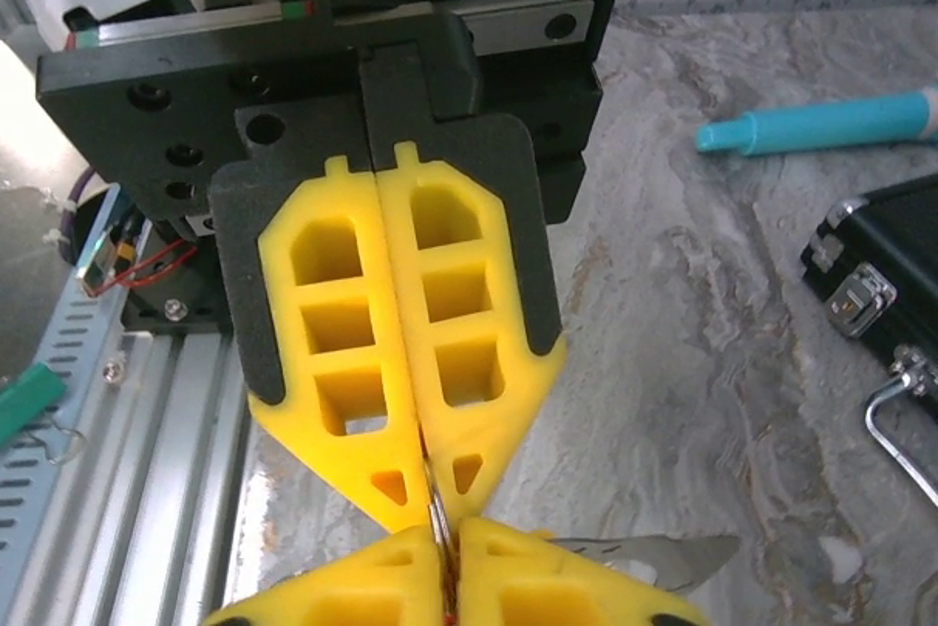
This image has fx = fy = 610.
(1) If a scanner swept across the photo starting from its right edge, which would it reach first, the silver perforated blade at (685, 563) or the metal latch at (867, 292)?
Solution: The metal latch
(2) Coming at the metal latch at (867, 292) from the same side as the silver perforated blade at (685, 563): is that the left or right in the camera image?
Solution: Left
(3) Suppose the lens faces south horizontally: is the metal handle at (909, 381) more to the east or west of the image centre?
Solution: West
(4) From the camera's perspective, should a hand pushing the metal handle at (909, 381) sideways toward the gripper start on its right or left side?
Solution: Right
